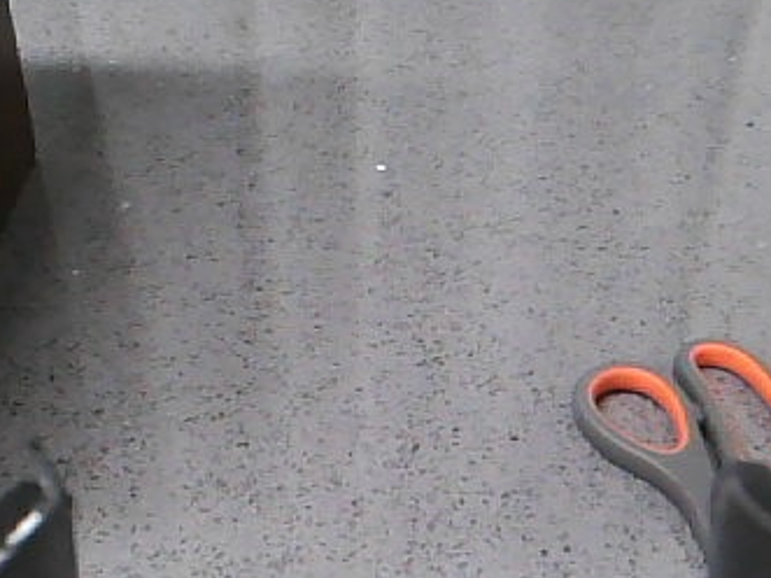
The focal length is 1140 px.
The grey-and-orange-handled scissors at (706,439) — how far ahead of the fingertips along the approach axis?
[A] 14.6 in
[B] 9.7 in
[B] 9.7 in
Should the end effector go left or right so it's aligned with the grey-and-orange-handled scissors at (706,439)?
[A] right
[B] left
[A] right
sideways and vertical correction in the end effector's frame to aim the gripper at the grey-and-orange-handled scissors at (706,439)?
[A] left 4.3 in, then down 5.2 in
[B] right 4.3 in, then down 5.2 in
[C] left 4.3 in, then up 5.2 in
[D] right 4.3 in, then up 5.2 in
[B] right 4.3 in, then down 5.2 in
